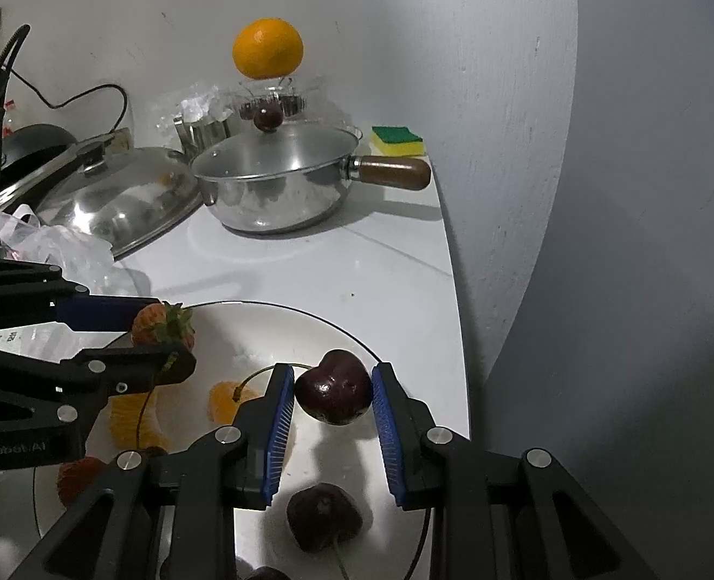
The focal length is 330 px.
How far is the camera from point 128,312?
140mm

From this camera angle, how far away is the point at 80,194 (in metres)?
0.28

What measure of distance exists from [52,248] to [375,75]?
1.647 ft

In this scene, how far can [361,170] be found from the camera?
27.8 centimetres

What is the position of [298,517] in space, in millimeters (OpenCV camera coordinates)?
(-19, 83, 100)

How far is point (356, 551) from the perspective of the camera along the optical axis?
0.10 metres

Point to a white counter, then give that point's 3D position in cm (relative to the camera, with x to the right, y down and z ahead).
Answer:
(391, 266), at (2.7, -1.8, 25.9)

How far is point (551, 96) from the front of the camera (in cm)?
42.4

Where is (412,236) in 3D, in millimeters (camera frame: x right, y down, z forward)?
(50, -47, 292)

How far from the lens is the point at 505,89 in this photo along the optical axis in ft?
1.44

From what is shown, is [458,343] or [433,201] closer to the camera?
[458,343]

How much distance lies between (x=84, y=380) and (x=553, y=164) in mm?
669

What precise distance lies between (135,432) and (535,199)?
0.66 m

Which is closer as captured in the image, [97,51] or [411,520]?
[411,520]

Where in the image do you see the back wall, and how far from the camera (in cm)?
(391, 12), 38.4 cm

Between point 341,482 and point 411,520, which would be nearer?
point 411,520

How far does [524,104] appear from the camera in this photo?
1.462 ft

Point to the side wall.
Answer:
(662, 201)

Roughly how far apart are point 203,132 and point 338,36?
0.881 ft

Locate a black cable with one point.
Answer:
(81, 95)

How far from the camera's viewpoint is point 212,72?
46.9 cm
